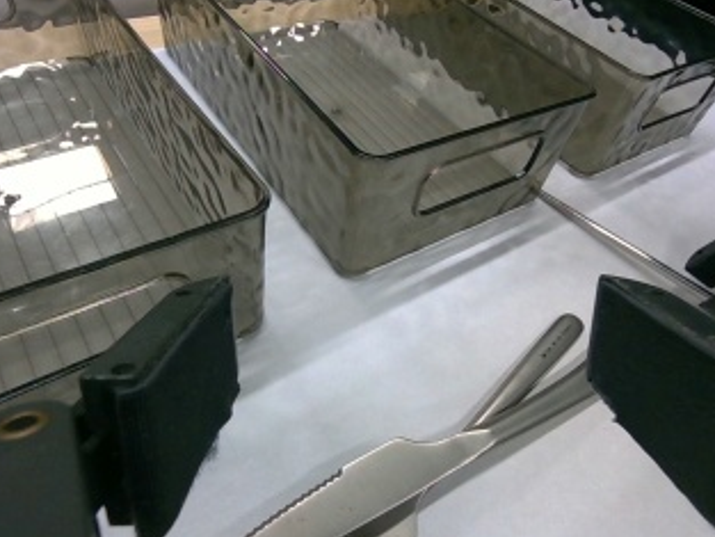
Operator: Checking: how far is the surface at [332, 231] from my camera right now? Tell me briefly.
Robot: From the viewpoint of this photo, the surface at [332, 231] is 24.1 centimetres away.
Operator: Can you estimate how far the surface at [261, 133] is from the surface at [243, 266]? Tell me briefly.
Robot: The straight-line distance between the surface at [243, 266] and the surface at [261, 133] is 11.3 centimetres.
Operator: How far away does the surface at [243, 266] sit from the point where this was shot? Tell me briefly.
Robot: In this image, the depth of the surface at [243, 266] is roughly 18.6 centimetres.
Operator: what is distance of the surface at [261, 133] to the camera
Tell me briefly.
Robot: The surface at [261, 133] is at a depth of 27.2 centimetres.
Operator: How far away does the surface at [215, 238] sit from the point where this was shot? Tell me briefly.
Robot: In this image, the depth of the surface at [215, 238] is roughly 16.4 centimetres.
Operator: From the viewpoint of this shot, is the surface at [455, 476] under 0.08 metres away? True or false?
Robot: False.
